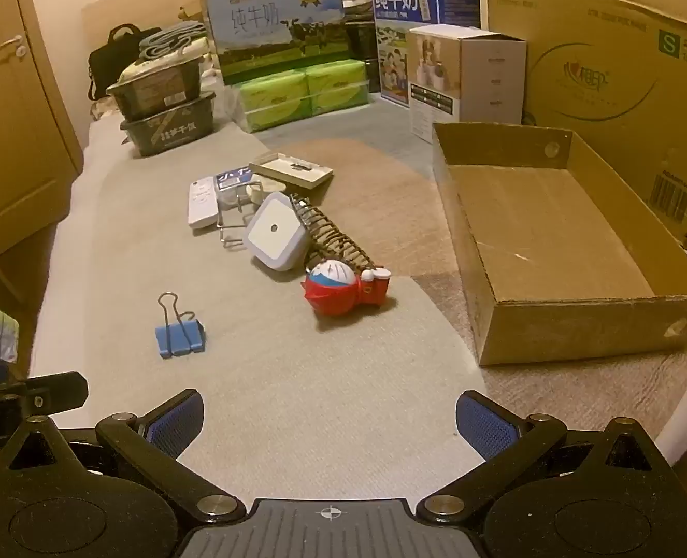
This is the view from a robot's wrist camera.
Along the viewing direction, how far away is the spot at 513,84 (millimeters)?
484
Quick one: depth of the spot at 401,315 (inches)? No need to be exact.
13
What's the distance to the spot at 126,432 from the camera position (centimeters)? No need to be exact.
7
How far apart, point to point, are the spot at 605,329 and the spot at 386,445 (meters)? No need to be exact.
0.18
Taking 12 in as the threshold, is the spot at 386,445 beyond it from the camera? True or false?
false
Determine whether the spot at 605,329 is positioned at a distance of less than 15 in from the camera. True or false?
true
